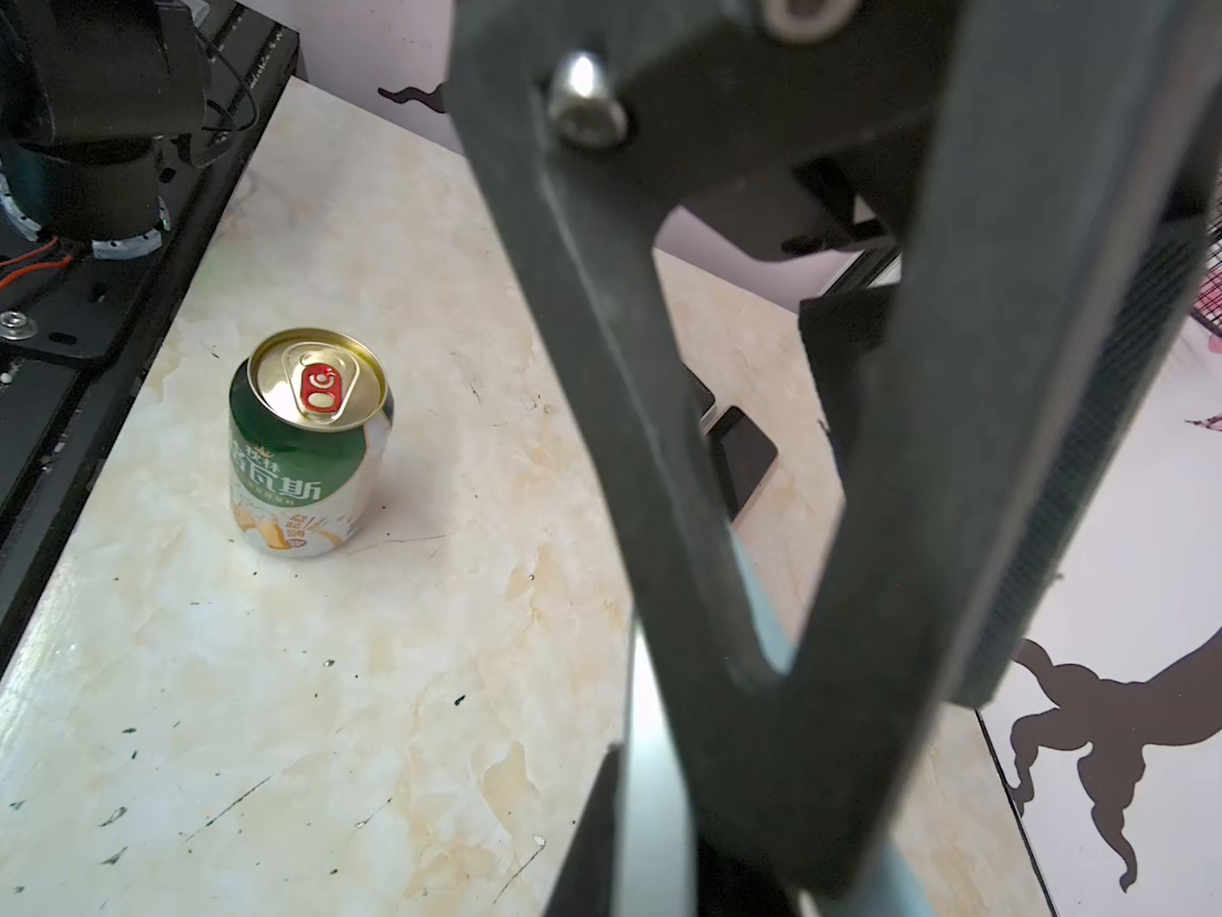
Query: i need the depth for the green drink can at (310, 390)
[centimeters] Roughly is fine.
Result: Roughly 25 cm
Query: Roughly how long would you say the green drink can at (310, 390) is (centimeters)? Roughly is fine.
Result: Roughly 12 cm
